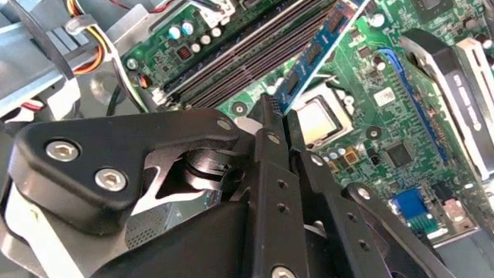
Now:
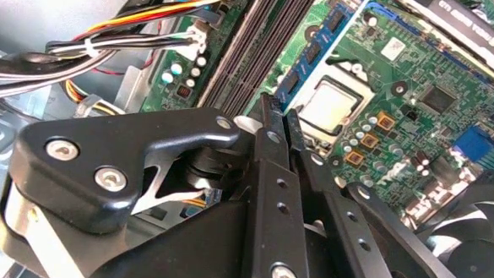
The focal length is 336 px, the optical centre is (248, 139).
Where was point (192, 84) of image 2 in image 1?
[197, 49]
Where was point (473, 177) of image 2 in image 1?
hidden
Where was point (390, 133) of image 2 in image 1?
[349, 168]
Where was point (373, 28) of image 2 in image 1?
[377, 72]
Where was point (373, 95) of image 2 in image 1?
[351, 129]
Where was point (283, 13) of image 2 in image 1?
[310, 23]
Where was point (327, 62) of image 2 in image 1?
[327, 84]
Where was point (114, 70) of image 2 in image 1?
[118, 1]
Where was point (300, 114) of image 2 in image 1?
hidden
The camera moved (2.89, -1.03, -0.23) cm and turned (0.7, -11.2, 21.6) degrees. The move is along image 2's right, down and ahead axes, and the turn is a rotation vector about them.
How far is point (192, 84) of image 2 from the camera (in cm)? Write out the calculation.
Same point in image 1: (197, 49)
Lens distortion: small
Corrected for the turn = (197, 49) rotated by (-0.7, 11.2, -21.6) degrees = (234, 67)
Disparity in x = 234 - 192 = 42 px
Pixels from centre = 234 - 248 = -14 px
Depth = (focal length * move right - pixels from centre * move ahead) / disparity = (336 * 2.89 - (-14) * (-0.23)) / 42 = (971.04 - 3.22) / 42 = 967.82 / 42 = 23.0 cm
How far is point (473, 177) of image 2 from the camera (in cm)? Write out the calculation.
Same point in image 1: hidden, so can't triangulate
Depth by eye ≈ 24.5 cm
